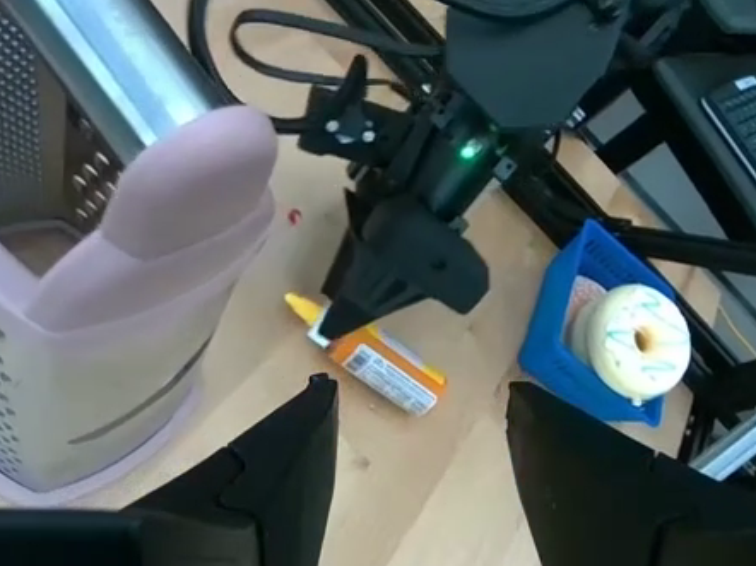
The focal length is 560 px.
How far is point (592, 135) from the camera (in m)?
0.791
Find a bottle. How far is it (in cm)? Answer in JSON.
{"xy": [373, 358], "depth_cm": 36.1}
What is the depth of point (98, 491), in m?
0.284
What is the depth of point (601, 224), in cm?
52.0
